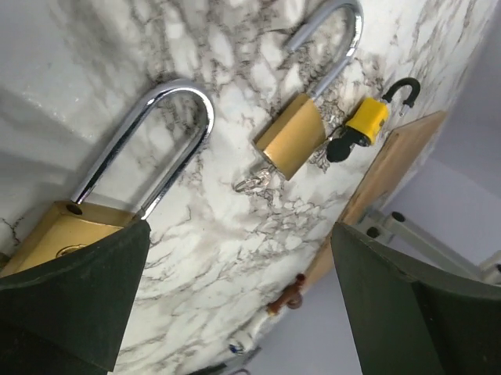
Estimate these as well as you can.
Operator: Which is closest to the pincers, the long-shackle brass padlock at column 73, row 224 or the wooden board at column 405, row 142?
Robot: the long-shackle brass padlock
